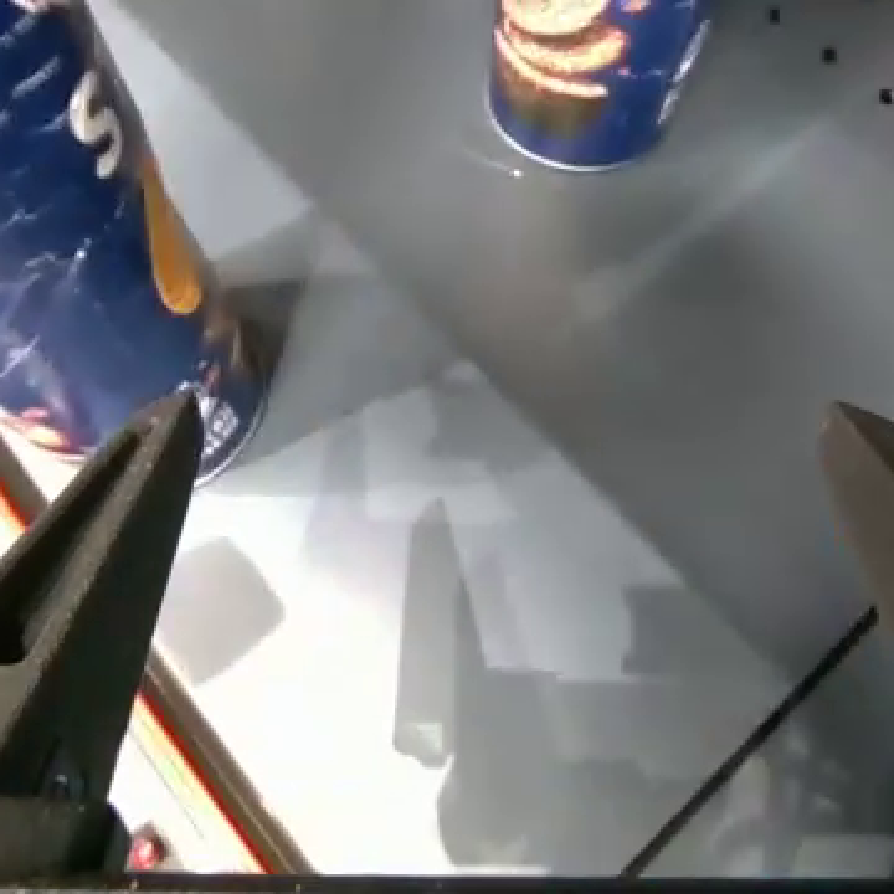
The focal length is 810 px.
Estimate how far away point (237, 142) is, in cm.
29.7
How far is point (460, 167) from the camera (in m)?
0.290
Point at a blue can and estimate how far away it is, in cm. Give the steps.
Position in the image: (597, 58)
Edge pixels: (490, 85), (681, 85)
Size in pixels = 681 - 490 = 191 px
True size ≈ 6.2 cm
Depth = focal length · true size / size in pixels = 810 · 6.2 / 191 = 26.3 cm
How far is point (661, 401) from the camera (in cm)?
25.4
